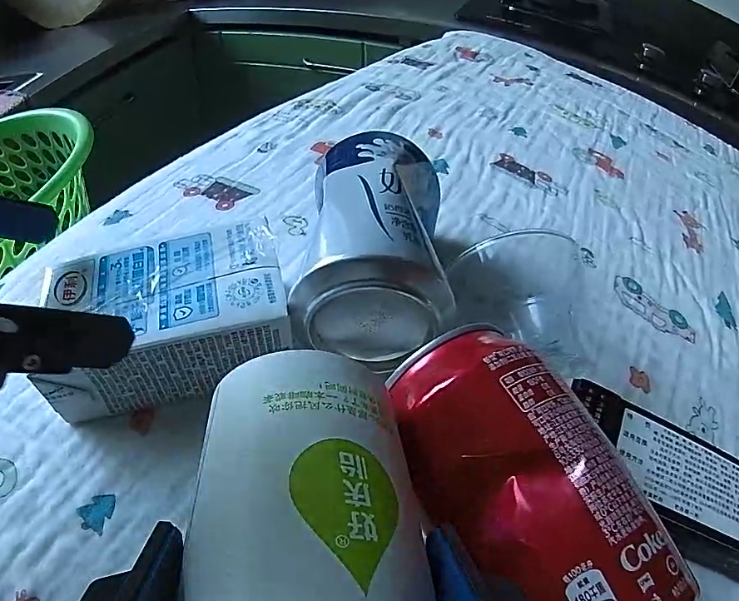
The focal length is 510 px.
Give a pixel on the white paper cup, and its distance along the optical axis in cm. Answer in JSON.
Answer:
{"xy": [309, 509], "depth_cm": 9.0}

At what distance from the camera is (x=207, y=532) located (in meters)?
0.090

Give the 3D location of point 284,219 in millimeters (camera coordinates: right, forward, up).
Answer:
(-48, 293, 48)

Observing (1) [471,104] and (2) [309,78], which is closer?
(1) [471,104]

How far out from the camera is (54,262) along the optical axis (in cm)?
26.5

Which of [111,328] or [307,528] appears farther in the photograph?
[111,328]

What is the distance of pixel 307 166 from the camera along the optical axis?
33.4 centimetres

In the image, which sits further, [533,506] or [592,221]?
[592,221]

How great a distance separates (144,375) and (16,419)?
0.078 m

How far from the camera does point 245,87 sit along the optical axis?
33.80 inches

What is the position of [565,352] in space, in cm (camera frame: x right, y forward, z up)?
(9.4, 23.3, -2.1)

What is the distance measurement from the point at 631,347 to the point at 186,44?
0.859 m

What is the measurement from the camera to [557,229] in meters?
0.301

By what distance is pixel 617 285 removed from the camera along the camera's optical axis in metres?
0.271

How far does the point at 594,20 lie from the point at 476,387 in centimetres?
90.7

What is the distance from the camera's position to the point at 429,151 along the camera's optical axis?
35.3 cm

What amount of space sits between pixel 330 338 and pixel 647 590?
137 mm

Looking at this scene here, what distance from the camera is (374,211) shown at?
0.184 m
